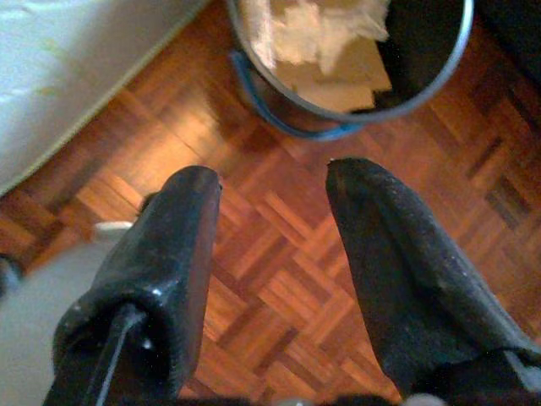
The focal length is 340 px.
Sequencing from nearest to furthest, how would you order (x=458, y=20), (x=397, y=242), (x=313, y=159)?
(x=397, y=242) < (x=458, y=20) < (x=313, y=159)

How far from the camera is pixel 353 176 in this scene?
0.084 meters

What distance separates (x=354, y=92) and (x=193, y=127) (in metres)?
0.293

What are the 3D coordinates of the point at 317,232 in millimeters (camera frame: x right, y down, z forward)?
(90, 61, 655)

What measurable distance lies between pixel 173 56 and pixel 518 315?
89.6cm

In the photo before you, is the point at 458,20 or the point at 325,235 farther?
the point at 325,235

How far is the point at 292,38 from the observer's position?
465 millimetres

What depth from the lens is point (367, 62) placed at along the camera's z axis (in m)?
0.477

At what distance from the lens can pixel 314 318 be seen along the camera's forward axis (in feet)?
2.188

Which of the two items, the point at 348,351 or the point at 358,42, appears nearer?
the point at 358,42

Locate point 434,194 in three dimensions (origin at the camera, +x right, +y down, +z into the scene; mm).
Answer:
(334, -12, 692)

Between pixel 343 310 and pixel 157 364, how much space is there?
66.5 centimetres

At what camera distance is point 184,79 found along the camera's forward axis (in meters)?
0.600

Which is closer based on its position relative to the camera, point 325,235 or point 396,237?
point 396,237

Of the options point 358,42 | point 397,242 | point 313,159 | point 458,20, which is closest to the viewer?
point 397,242

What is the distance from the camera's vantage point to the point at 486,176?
0.720m

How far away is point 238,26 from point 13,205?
1.604 ft

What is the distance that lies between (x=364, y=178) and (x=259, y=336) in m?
0.639

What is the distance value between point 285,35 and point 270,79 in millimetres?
152

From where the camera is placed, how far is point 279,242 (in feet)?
2.130

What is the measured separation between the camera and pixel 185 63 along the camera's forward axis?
23.46 inches

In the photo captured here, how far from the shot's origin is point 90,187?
595 mm

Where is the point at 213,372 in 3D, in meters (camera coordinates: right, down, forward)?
(-0.110, 0.331, 0.653)
